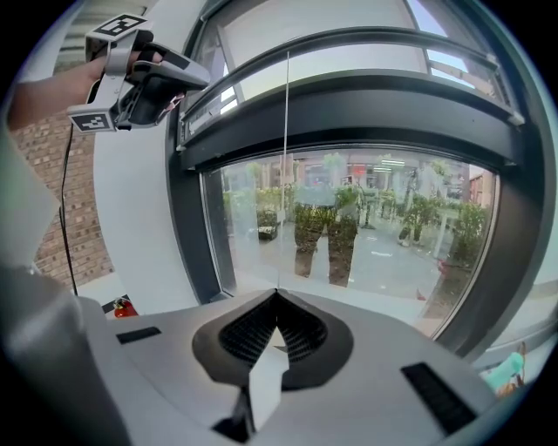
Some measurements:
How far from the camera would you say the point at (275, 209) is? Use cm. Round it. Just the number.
38
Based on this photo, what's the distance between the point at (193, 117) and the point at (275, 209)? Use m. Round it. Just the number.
0.44
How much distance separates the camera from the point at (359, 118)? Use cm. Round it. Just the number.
13
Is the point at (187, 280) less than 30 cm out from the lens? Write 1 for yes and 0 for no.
0
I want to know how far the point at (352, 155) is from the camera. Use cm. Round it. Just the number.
23
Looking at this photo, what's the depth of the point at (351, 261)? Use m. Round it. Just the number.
0.31
